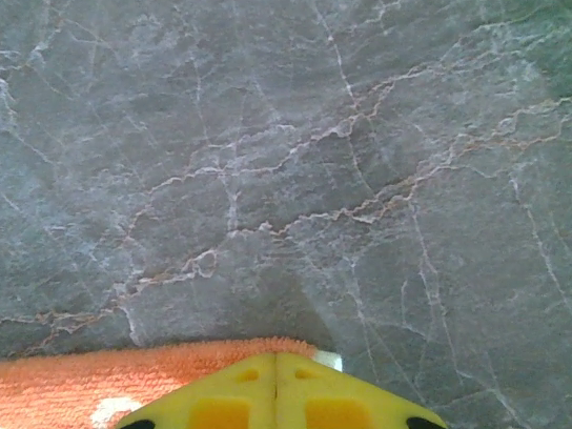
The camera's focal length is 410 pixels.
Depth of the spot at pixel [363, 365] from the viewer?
The depth is 93 mm.
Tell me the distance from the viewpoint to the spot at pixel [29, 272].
It's 100 mm away.
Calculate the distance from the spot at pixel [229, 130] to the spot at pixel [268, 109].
Around 10 mm, point to point.
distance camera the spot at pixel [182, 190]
Its depth is about 94 mm.
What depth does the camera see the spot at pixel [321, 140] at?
89 mm.
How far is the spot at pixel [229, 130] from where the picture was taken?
Maybe 91 mm.
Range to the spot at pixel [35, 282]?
That's 100 mm.
